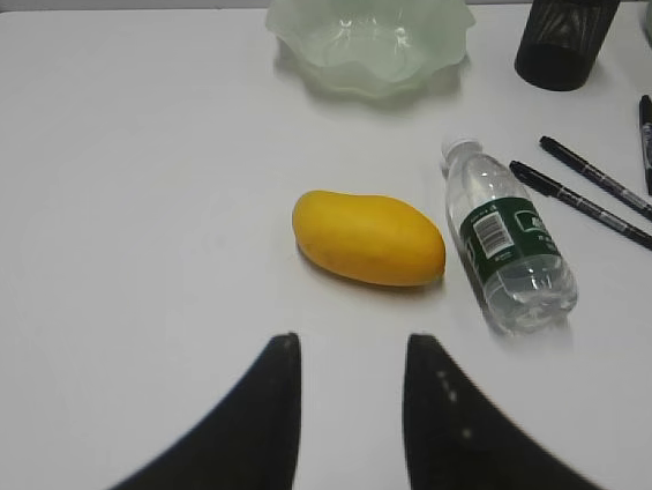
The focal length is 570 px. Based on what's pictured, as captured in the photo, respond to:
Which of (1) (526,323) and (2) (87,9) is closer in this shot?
(1) (526,323)

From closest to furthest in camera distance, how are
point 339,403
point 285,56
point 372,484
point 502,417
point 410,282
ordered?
point 502,417 → point 372,484 → point 339,403 → point 410,282 → point 285,56

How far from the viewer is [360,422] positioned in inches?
14.11

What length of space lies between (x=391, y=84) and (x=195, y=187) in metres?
0.209

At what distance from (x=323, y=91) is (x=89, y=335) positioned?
0.321m

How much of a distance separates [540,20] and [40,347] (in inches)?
20.59

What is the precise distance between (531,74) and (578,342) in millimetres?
315

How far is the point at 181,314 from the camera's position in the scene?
404 mm

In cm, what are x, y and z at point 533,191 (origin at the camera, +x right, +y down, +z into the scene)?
(18.1, -4.7, 49.0)

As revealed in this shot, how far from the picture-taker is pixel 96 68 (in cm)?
58.3

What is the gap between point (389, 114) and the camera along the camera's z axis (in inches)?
21.69

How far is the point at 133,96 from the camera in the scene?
556mm

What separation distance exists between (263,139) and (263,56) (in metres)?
0.137

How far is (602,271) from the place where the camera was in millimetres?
437

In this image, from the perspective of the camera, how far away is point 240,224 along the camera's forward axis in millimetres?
457

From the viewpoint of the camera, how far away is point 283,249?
44.3 centimetres

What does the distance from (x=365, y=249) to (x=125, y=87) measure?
32.6 cm

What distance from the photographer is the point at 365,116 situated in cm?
54.9

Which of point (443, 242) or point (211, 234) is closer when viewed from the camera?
point (443, 242)

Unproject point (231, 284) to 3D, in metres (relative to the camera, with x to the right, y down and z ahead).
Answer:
(-0.070, 0.029, 0.421)

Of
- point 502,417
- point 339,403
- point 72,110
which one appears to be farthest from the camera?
point 72,110

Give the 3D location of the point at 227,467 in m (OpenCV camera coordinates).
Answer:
(-0.012, 0.028, 0.073)

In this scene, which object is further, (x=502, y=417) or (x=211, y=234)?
(x=211, y=234)
